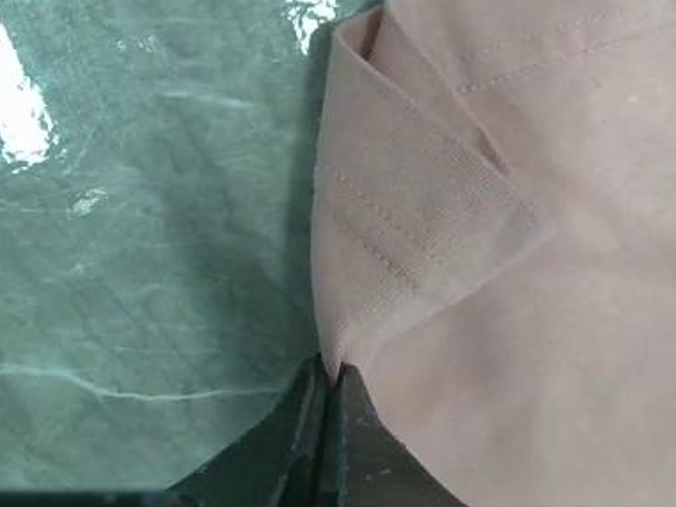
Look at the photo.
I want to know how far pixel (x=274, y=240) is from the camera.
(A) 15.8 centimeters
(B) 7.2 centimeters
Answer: (A)
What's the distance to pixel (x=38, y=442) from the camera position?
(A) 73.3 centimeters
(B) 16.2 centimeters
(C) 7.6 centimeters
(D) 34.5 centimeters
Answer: (B)
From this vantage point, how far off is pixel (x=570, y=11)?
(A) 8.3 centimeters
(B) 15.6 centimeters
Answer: (B)
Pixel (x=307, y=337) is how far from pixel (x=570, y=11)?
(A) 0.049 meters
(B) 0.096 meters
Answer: (B)
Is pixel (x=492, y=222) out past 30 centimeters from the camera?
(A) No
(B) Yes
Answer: (A)
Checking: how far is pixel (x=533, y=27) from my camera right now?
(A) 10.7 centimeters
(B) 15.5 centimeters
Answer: (B)
